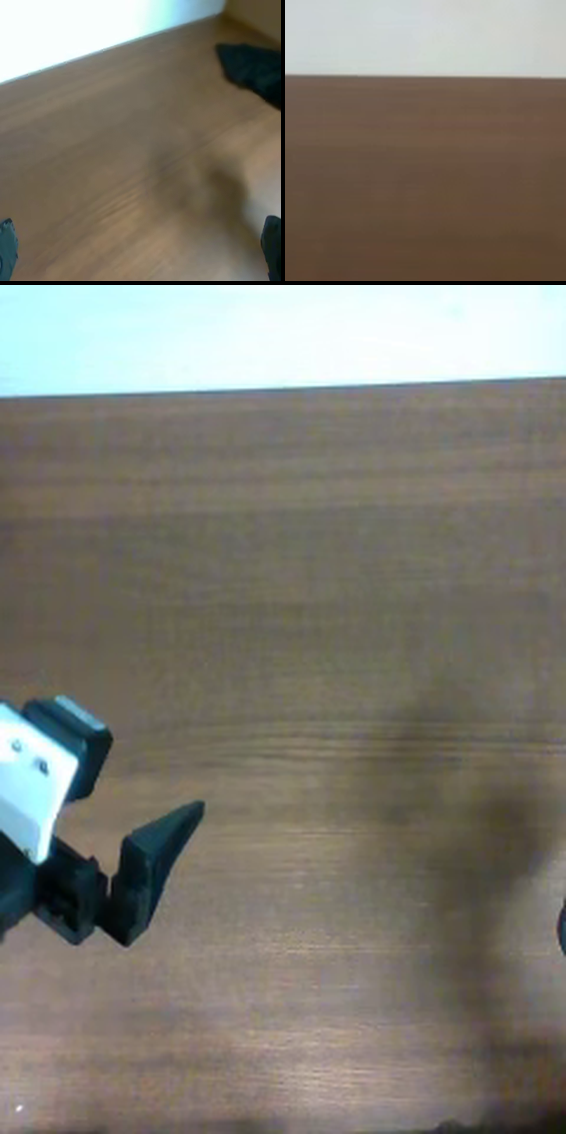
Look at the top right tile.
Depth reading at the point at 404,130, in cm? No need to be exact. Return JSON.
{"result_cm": 55}

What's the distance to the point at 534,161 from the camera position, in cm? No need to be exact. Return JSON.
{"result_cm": 48}

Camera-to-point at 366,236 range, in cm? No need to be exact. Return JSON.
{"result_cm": 42}

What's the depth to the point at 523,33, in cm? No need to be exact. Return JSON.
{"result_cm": 60}

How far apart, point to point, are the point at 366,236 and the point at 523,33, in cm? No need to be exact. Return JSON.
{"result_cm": 28}

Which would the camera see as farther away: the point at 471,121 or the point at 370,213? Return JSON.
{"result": "point at 471,121"}

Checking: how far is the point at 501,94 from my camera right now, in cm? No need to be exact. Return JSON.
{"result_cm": 59}

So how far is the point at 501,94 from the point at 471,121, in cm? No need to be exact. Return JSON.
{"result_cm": 6}

